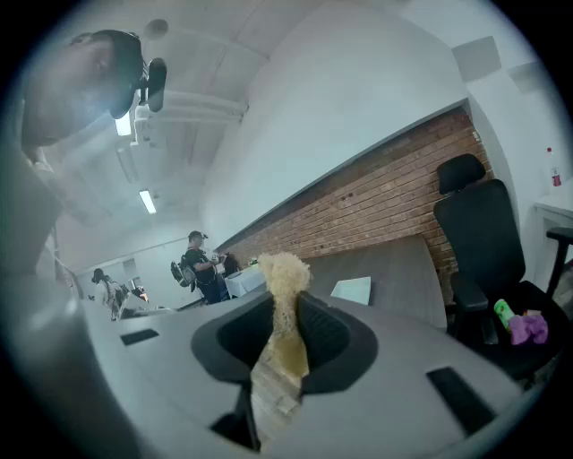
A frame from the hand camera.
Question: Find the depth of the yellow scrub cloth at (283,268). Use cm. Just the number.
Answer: 11.2

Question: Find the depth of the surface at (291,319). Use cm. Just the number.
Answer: 9.8

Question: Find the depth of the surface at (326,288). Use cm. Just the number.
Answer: 67.2

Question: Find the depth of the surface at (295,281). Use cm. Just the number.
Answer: 10.5

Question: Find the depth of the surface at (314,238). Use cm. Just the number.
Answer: 137.4

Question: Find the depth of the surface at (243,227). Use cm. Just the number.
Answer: 212.0

